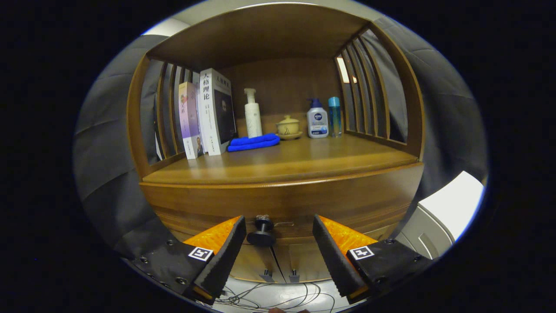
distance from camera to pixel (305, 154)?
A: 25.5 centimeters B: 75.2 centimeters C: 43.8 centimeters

A

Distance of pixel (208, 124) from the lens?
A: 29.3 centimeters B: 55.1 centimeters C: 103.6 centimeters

A

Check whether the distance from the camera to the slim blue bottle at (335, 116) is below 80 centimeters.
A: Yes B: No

A

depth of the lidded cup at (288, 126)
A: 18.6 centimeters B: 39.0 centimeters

B

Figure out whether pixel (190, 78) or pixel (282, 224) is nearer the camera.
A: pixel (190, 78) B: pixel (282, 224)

B

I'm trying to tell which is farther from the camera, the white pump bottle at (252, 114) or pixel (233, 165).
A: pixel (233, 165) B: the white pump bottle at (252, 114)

B

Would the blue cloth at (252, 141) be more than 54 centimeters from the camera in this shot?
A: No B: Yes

A

